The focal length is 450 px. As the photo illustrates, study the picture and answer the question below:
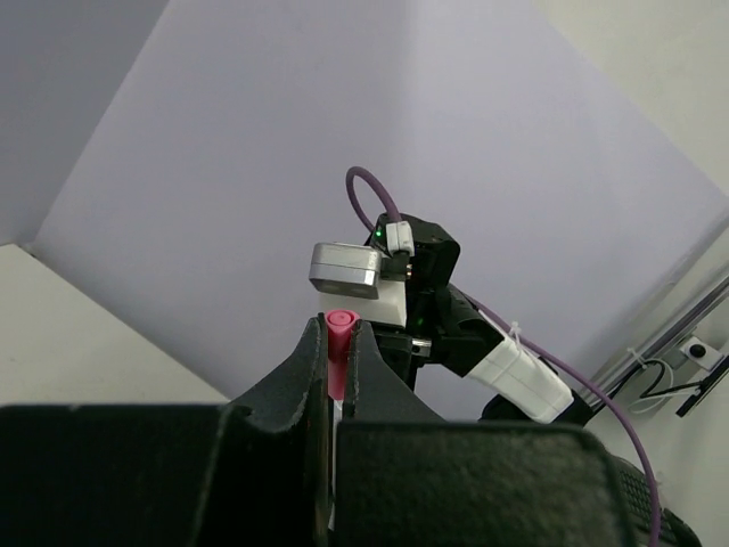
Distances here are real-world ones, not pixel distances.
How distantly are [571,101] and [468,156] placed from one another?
190 mm

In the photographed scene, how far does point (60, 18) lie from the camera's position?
580mm

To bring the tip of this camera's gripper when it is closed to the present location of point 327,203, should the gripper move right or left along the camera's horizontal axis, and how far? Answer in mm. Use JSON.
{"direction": "left", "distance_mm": 57}

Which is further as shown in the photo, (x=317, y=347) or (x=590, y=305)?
(x=590, y=305)

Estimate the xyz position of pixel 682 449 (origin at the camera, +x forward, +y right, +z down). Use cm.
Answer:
(95.4, 69.3, 37.5)

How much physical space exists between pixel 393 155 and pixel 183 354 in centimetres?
56.0

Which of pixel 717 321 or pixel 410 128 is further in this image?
pixel 717 321

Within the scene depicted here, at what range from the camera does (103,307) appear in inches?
33.95

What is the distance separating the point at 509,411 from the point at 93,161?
0.807 metres

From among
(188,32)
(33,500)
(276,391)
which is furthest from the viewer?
(188,32)

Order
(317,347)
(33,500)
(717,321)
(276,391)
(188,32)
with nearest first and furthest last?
(33,500) → (276,391) → (317,347) → (188,32) → (717,321)

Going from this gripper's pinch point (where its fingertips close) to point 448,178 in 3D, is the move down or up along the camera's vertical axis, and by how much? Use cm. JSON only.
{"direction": "up", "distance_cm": 19.0}

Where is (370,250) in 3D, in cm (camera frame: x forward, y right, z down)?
(26.9, 0.5, -1.6)

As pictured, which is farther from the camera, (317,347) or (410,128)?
(410,128)

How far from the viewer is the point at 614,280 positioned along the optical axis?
815 mm

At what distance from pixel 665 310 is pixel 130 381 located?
95.7 cm

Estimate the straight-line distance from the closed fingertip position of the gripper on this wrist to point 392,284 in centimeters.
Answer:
14.6

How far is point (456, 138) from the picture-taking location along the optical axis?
0.765 metres

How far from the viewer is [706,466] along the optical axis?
958 millimetres

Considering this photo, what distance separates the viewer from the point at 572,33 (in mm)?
737

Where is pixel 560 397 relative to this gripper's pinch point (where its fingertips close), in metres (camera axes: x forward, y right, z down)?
(0.351, 0.230, 0.119)

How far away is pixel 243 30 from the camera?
73.7 cm

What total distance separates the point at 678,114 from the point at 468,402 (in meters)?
0.639

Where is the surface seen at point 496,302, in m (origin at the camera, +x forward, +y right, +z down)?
(0.833, 0.249, 0.049)

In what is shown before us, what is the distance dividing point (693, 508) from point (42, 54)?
1466 millimetres

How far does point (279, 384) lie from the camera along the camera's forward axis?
0.295ft

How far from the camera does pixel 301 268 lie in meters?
0.832
